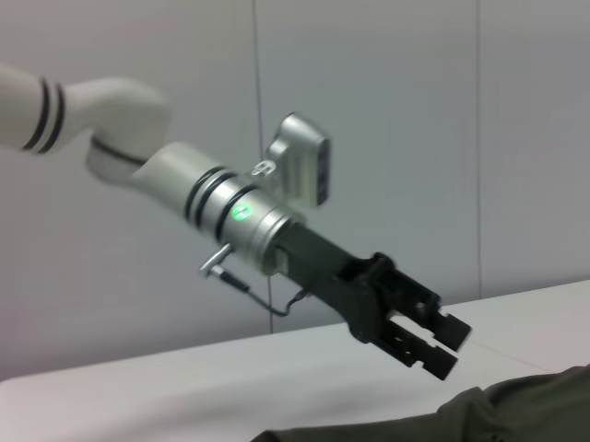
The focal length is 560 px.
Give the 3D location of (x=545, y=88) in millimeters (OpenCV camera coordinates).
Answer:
(441, -241, 1014)

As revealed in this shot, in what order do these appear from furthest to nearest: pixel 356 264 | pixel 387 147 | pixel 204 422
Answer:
pixel 387 147, pixel 204 422, pixel 356 264

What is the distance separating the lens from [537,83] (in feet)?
3.306

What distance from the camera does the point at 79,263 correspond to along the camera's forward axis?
0.780 meters

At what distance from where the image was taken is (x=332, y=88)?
0.889m

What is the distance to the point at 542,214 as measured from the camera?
104.3 centimetres

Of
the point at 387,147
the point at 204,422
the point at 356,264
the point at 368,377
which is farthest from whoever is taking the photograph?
the point at 387,147

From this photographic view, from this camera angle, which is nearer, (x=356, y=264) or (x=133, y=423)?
(x=356, y=264)

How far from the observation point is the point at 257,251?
469 mm

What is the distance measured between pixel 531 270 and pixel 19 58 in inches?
35.84

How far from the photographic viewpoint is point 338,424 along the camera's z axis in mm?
514

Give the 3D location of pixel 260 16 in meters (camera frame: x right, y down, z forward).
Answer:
(-0.059, -0.308, 0.838)

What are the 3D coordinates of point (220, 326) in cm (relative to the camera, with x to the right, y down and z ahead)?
(-12.2, 16.0, 86.2)

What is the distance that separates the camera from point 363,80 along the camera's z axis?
2.965ft

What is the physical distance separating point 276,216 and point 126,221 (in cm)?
39.6

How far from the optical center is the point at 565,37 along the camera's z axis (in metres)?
1.016

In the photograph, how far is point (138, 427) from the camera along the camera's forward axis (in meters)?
0.548

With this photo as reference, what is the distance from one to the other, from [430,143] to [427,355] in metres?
0.554

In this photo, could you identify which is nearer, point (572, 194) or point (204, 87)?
point (204, 87)

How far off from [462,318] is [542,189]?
337 mm

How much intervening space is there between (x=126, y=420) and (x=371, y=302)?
11.54 inches

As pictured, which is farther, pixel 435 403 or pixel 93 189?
pixel 93 189

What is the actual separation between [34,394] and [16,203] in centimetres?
25.3
